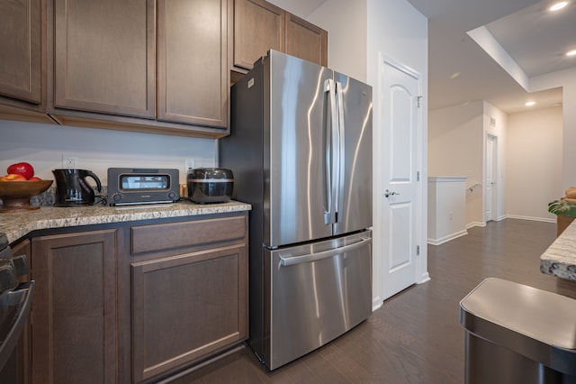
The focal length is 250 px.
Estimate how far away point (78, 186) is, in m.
1.450
